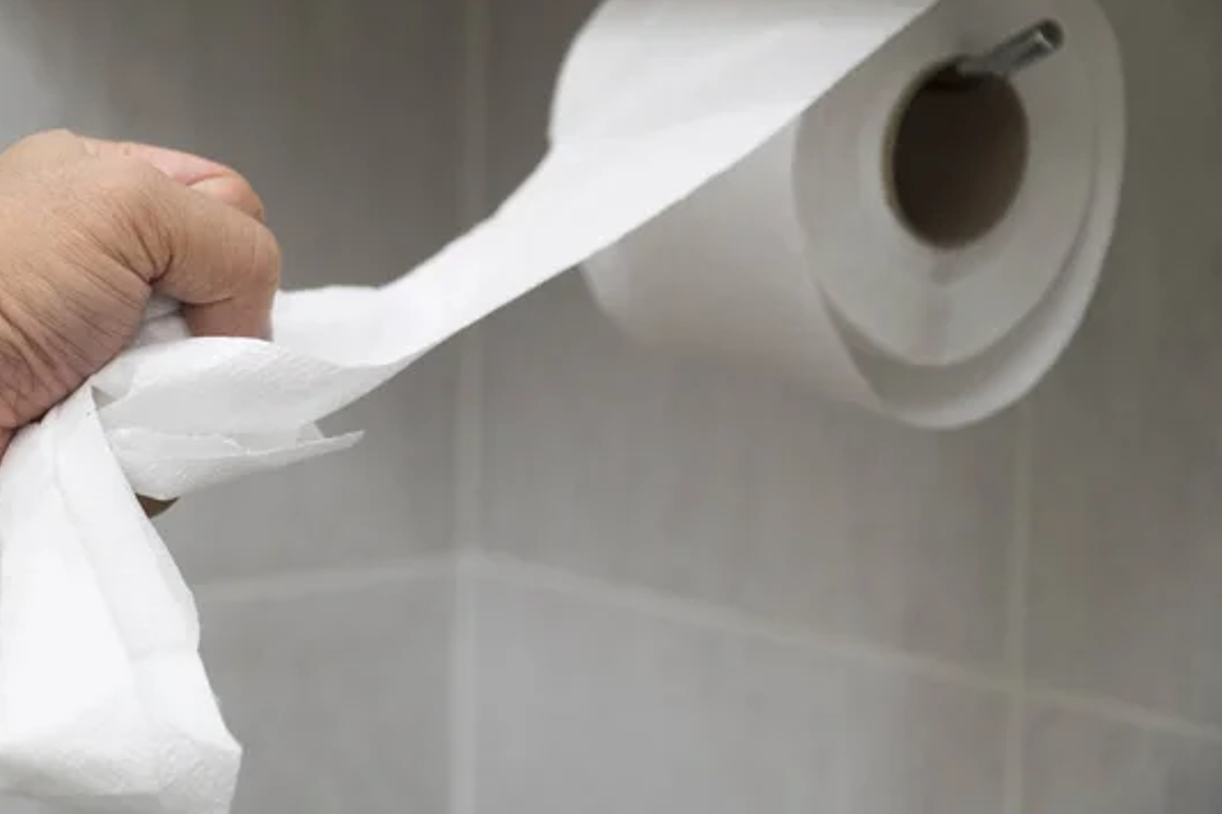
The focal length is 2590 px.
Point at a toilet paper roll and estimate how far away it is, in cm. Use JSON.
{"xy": [865, 173], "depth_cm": 57.8}
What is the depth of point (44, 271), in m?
0.529
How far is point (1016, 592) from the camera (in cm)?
68.0
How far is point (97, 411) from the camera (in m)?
0.533
